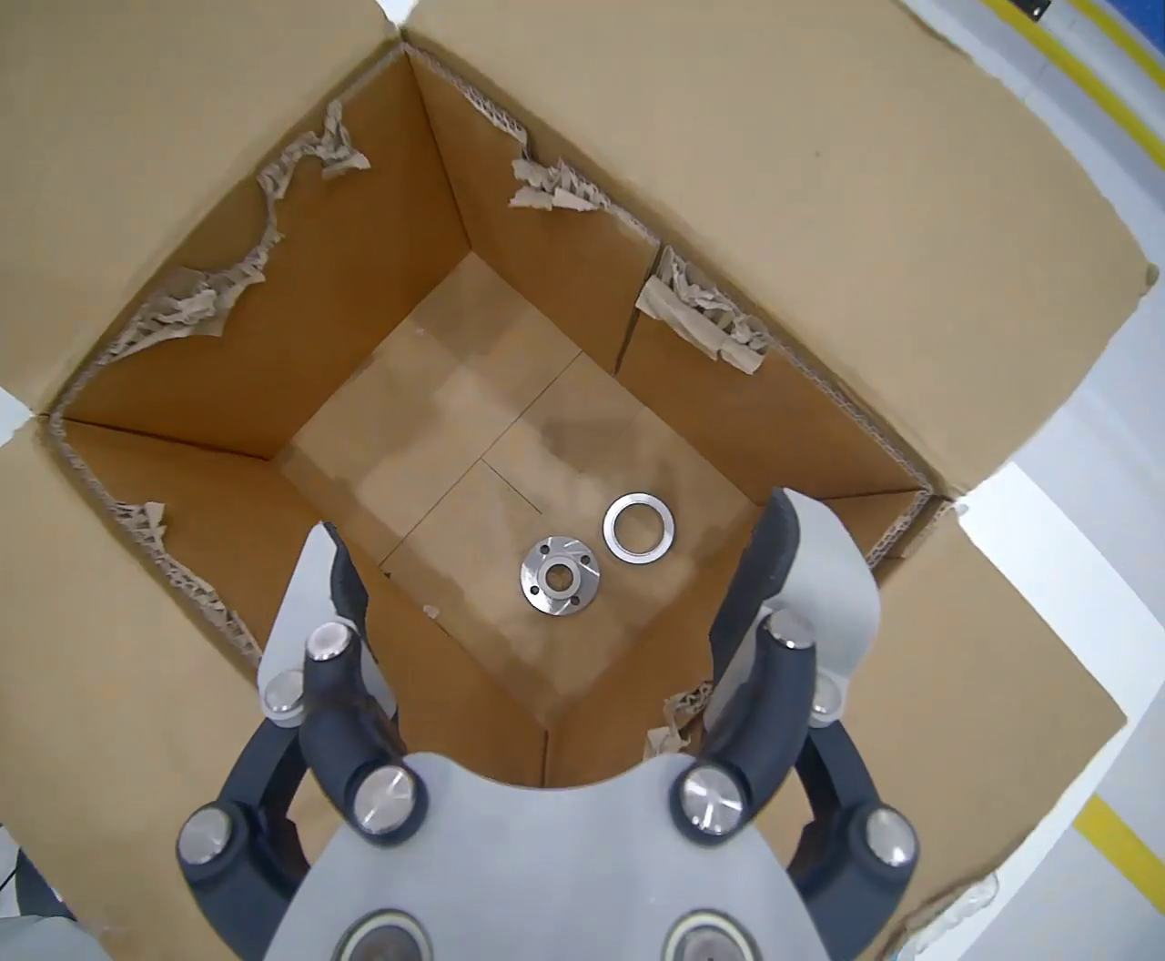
Verify: width of the small silver metal flange at (560, 569) > 90 millimetres?
Answer: No
Please estimate how far the small silver metal flange at (560, 569) lies from the box at (422, 359). Reply in plain English.
Answer: Just about 189 millimetres.
